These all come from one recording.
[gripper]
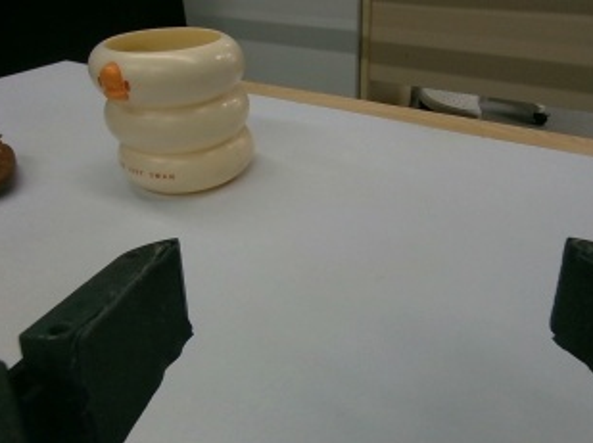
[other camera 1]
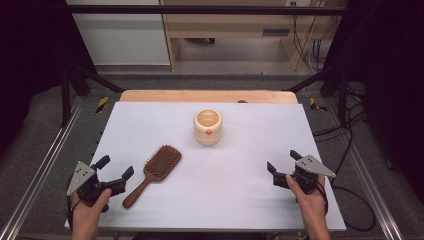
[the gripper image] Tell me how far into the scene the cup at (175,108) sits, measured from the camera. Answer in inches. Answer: 10.6
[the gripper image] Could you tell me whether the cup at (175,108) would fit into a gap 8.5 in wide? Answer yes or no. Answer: yes
